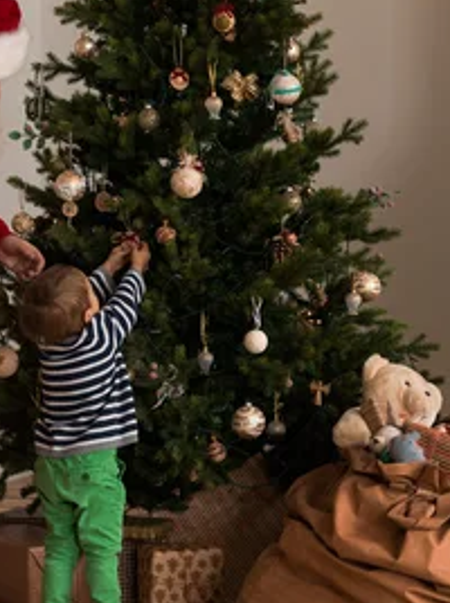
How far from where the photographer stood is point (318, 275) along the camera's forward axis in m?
4.17

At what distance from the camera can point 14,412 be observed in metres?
4.29

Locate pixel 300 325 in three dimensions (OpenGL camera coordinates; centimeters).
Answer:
(18, -6, -419)

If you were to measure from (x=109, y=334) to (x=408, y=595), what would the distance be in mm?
860

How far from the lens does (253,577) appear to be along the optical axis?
4.05 meters

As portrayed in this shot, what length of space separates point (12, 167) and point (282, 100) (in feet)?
6.93

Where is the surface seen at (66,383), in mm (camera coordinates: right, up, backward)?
(-351, -181, -3931)

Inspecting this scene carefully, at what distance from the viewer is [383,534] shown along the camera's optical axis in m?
3.91

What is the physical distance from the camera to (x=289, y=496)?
412cm

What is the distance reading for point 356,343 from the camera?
4287 millimetres

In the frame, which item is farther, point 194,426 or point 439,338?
point 439,338

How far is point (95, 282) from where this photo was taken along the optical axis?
4.05 meters

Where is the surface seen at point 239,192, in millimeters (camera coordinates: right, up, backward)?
(34, 256, -4163)

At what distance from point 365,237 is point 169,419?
0.65m

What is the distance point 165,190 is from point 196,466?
0.65m

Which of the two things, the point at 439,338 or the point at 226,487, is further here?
the point at 439,338

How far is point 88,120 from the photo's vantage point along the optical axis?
4.21 meters

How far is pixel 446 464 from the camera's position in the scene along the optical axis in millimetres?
3943

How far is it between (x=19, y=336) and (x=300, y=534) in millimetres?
837

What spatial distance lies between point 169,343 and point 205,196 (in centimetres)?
37
